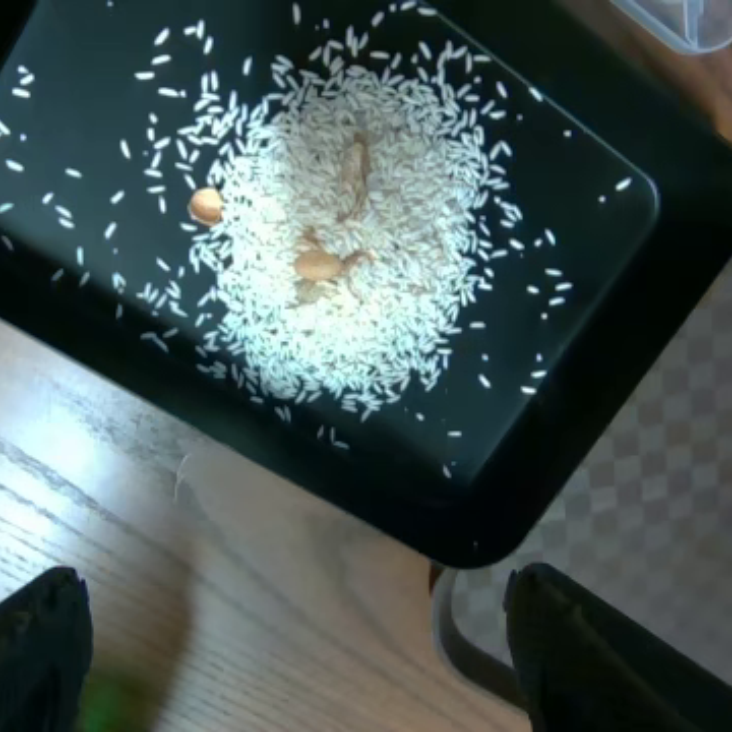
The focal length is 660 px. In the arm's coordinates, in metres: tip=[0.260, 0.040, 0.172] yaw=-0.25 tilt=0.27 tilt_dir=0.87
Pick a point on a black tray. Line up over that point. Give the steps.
Black tray: at (651, 234)
Spot straight below the gripper: (237, 354)
Offset right in the image ≈ 0.173 m
Offset up in the image ≈ 0.050 m
Image right, in the arm's axes = (cos(yaw), sin(yaw)) = (cos(-0.25), sin(-0.25)) = (0.969, -0.247)
Image up, in the arm's axes = (-sin(yaw), cos(yaw)) = (0.247, 0.969)
Move = offset right × image right + offset up × image up = 0.173 × (0.969, -0.247) + 0.050 × (0.247, 0.969) = (0.180, 0.006) m
Target = tip + move = (0.260, 0.040) + (0.180, 0.006) = (0.440, 0.046) m
Distance to move = √(0.180² + 0.006²) = 0.180 m
Already lined up (within 0.02 m)? 0.180 ≥ 0.02, so no
